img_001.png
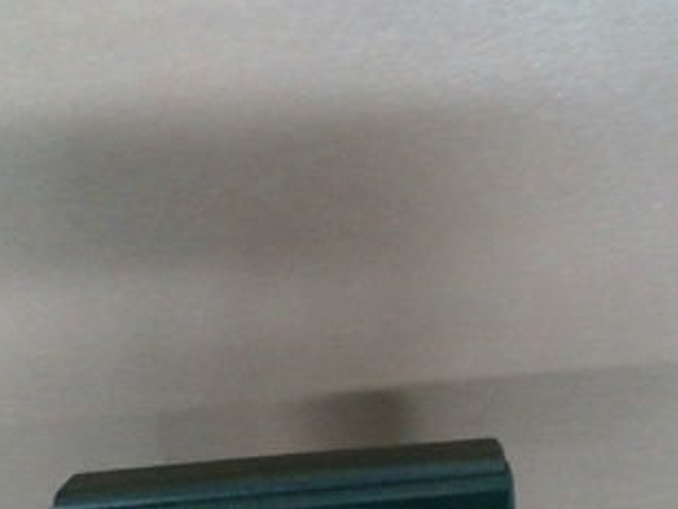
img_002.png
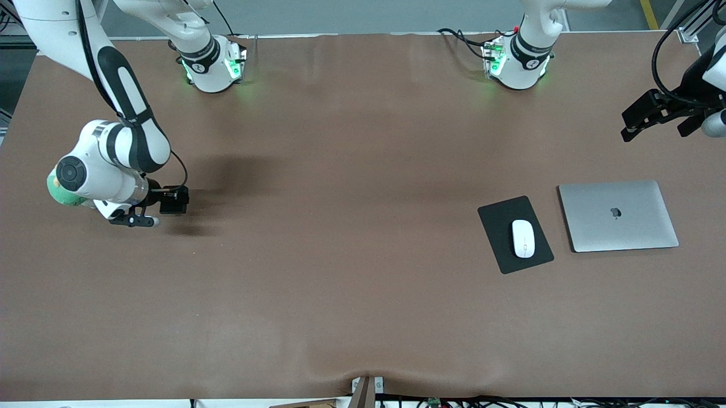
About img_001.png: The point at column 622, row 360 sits 16.9 centimetres from the camera.
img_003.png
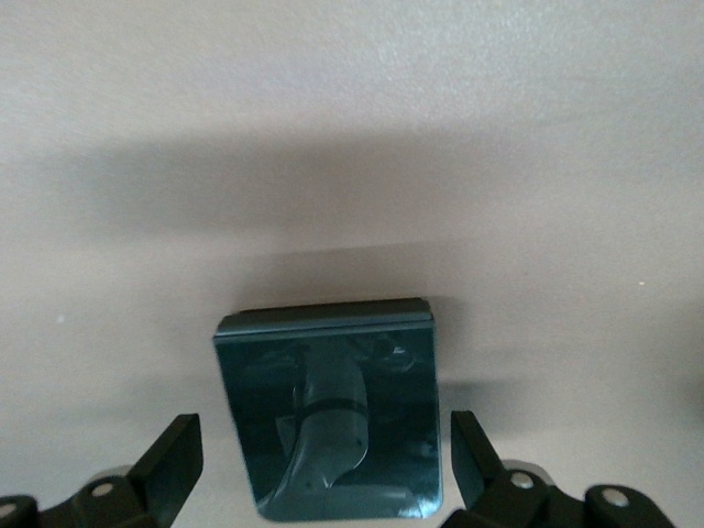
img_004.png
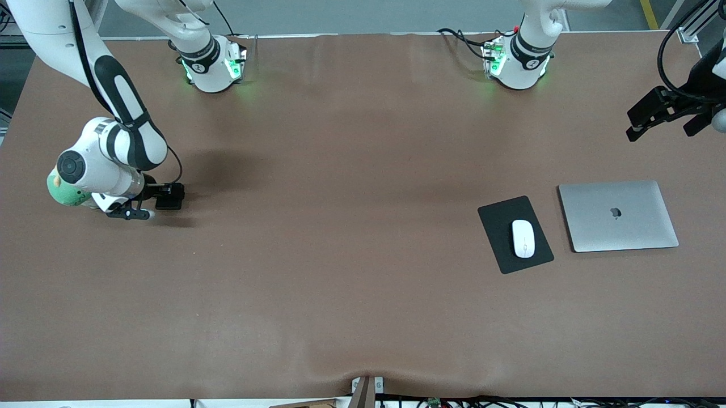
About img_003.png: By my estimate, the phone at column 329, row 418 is 14.2 centimetres from the camera.
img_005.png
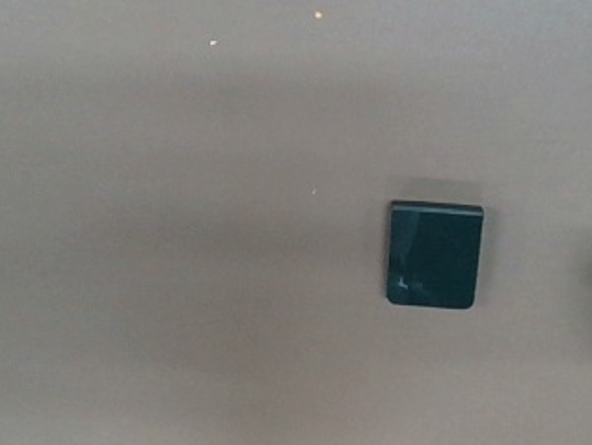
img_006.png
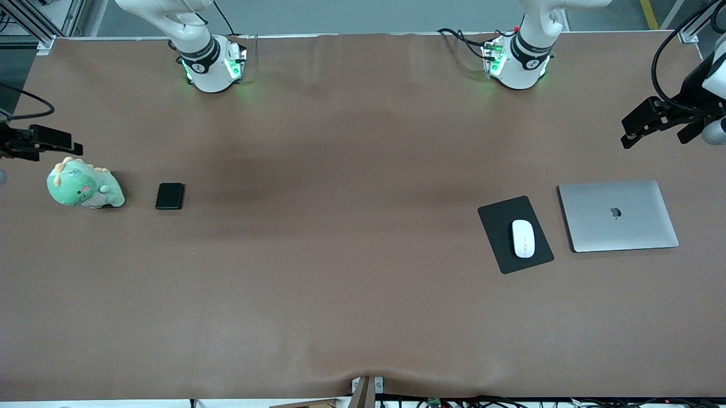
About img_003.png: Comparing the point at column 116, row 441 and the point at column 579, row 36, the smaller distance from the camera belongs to the point at column 579, row 36.
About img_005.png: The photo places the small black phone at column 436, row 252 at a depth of 56.8 centimetres.
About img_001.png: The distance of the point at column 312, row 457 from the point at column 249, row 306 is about 4.7 centimetres.
